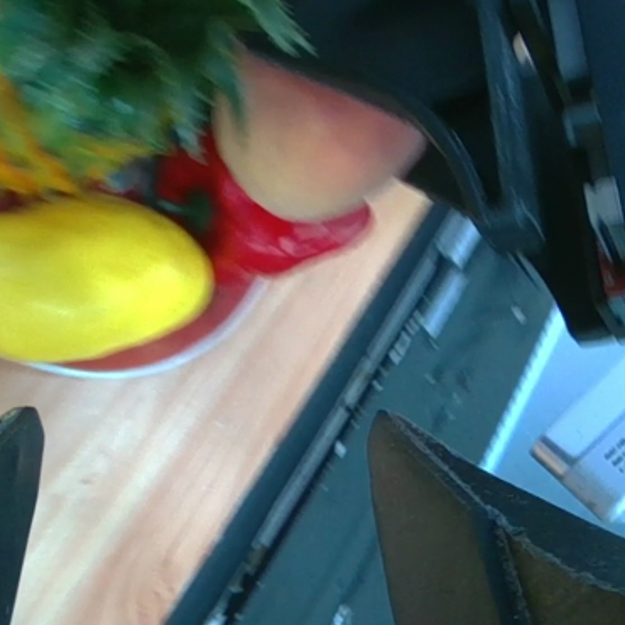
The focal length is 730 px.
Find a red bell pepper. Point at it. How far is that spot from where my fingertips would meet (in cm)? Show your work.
Where the fingertips would meet: pixel (203, 431), depth ≈ 14.9 cm
Red bell pepper: pixel (259, 245), depth ≈ 30.0 cm
Forward = object depth − fingertip depth = 30.0 − 14.9 = 15.1 cm
Right of the fingertips ≈ 2.2 cm
Down from the fingertips ≈ -5.7 cm
Distance = √(forward² + right² + down²) = √(15.1² + 2.2² + (-5.7)²) = 16.3 cm
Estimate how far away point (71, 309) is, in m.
0.258
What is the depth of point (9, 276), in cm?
24.8
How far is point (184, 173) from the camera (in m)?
0.315
